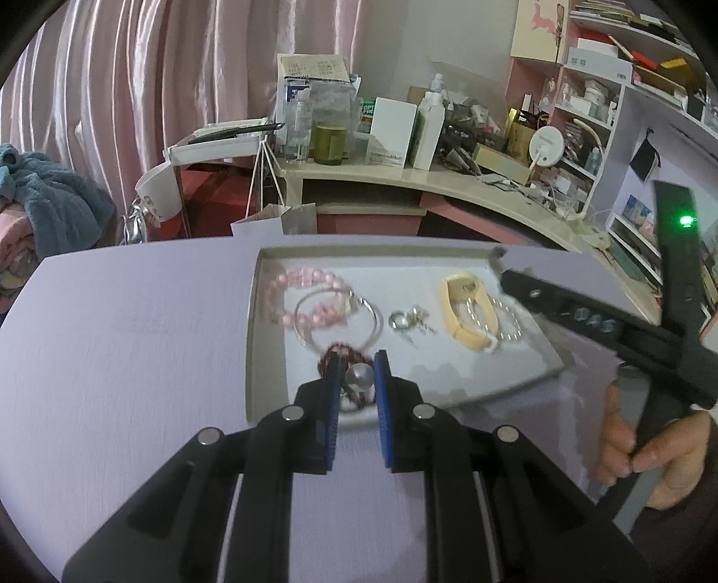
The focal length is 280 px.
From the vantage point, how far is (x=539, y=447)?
0.17 m

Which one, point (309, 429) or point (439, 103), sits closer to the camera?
point (309, 429)

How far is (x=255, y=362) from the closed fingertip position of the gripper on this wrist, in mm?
100

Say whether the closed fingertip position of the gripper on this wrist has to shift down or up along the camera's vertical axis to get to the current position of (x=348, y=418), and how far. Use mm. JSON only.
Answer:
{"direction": "down", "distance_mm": 54}

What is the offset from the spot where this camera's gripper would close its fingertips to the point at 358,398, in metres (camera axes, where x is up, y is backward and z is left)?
(-0.042, -0.061, -0.001)

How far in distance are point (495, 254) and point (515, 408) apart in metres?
0.22

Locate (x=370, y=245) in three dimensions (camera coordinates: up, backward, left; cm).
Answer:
(5.4, -30.6, -1.4)

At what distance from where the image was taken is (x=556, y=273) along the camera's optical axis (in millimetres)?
391

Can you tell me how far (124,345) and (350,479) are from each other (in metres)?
0.23

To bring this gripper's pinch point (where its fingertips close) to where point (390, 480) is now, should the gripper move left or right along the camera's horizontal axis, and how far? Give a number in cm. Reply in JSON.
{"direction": "right", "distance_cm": 2.2}

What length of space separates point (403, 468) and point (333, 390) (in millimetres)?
35

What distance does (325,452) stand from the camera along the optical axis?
0.207ft

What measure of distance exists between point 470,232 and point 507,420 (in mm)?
628

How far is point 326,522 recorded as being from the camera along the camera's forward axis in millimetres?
126

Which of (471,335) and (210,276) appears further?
(210,276)

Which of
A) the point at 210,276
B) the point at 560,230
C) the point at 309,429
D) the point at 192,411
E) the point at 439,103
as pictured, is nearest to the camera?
the point at 309,429

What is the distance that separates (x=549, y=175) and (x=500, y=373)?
0.98m

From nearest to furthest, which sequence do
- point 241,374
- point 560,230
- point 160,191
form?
point 241,374
point 160,191
point 560,230

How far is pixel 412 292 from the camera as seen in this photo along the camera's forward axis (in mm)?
293

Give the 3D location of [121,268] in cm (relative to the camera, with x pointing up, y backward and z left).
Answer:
(3.3, -25.9, 30.8)

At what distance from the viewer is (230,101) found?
643 mm

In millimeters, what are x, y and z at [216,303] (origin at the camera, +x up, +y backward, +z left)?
(-10, -246, 140)

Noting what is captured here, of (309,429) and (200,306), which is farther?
(200,306)

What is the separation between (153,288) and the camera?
0.806ft

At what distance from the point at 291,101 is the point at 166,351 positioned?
59.9 cm

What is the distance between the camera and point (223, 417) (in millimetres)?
168

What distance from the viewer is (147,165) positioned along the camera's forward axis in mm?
654
